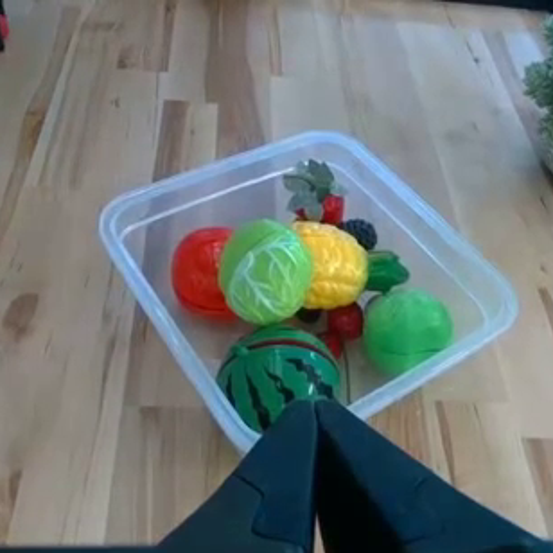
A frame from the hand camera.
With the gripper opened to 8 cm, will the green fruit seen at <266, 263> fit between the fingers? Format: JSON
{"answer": true}

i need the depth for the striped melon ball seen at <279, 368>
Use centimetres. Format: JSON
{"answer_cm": 27.5}

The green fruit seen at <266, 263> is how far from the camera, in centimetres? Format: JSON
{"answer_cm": 28.4}

